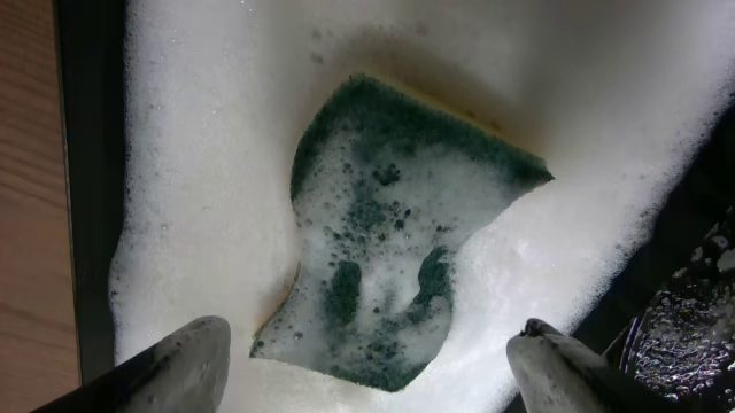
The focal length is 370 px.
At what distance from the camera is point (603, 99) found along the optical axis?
12.0cm

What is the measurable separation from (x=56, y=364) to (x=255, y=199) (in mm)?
170

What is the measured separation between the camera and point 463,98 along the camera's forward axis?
12.5 centimetres

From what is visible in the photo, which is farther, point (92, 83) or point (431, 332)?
point (431, 332)

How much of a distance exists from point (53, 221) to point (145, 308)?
0.055 meters

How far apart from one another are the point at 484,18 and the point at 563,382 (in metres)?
0.101

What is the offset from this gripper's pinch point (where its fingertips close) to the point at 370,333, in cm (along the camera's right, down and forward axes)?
(0.1, 1.8, 5.9)

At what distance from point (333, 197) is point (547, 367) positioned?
0.254 feet

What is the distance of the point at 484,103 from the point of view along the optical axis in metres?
0.126

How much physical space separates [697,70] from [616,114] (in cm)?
2.5

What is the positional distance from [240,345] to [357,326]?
0.200 ft

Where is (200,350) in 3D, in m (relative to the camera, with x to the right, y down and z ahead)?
(-0.039, 0.033, 0.086)

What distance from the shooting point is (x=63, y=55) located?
125mm

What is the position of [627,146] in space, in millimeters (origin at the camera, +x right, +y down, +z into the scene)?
(89, -21, 127)

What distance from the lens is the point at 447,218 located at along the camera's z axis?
0.427 feet

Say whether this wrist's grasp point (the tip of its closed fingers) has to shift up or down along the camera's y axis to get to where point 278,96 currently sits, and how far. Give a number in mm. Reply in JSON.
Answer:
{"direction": "up", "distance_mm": 71}

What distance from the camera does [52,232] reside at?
165 mm

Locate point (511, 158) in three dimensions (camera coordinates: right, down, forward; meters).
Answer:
(0.046, -0.016, 0.119)

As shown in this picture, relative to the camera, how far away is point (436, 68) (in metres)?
0.121

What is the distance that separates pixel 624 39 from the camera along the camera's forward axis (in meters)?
0.112

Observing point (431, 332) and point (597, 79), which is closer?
point (597, 79)

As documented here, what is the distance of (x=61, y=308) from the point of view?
0.186m

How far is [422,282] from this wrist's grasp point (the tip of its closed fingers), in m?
0.055

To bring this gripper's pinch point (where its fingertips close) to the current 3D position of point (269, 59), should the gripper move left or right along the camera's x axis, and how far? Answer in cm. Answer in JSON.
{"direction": "left", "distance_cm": 3.1}

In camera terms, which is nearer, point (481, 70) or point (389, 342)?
point (481, 70)
